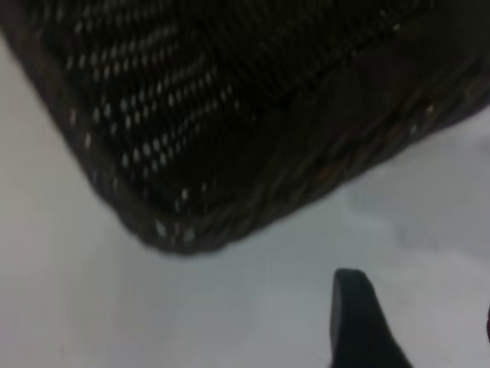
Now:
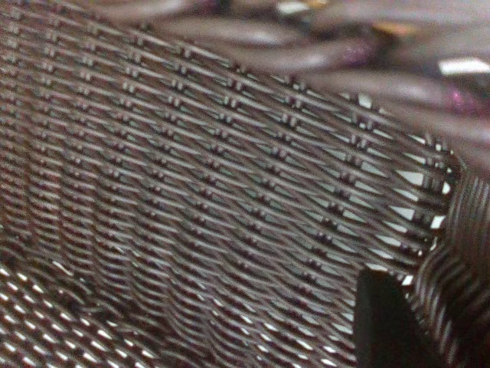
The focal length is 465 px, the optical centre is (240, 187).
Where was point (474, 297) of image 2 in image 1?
on the gripper
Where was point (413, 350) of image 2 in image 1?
on the gripper
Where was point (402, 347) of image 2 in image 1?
on the gripper
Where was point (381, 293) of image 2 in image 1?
on the gripper
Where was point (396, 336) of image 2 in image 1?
on the gripper
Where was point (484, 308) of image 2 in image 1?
on the gripper
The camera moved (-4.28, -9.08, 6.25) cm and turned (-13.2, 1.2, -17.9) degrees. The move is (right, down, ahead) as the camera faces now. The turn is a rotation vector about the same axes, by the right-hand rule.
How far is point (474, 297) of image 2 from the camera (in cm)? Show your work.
Same point in image 1: it moves with the camera, so can't triangulate
Depth by eye ≈ 12.0 cm
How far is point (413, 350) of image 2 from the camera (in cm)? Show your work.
Same point in image 1: it moves with the camera, so can't triangulate
Depth by eye ≈ 8.8 cm
